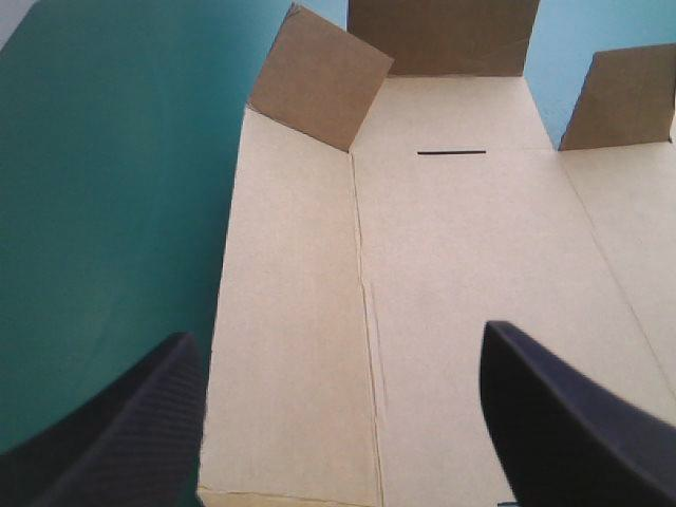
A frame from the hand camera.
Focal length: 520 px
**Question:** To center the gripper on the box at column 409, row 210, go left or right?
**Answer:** right

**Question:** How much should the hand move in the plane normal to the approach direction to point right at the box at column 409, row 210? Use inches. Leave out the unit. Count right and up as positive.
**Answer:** 2.4, -2.4

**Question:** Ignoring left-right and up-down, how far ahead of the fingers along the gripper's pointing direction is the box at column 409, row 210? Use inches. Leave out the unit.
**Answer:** 11.3

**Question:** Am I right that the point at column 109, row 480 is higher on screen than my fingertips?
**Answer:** no

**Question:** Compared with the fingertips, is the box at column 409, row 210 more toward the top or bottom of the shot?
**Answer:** top

